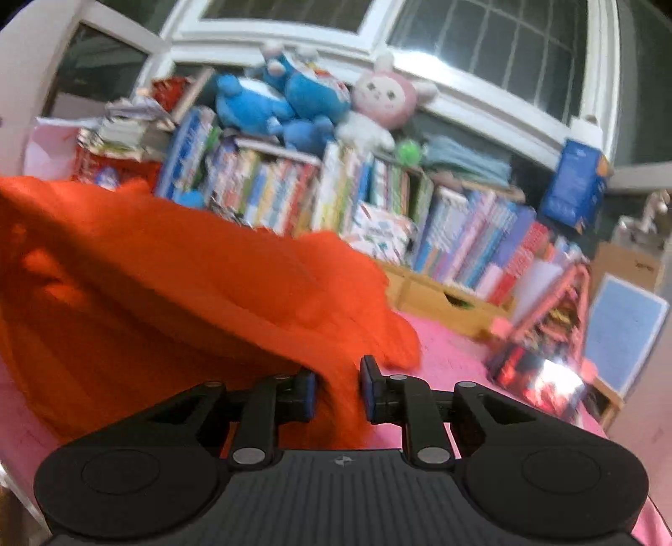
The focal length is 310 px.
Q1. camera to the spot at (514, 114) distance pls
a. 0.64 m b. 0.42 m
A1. a

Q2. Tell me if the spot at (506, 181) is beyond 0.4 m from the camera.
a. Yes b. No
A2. a

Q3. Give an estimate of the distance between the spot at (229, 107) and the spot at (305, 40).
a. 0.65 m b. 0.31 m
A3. b

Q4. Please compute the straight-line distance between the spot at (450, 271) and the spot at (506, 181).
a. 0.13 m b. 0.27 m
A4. b

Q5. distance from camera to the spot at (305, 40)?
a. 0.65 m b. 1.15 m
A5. a

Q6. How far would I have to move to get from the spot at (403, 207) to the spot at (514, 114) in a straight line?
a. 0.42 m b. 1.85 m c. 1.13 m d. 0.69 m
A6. a

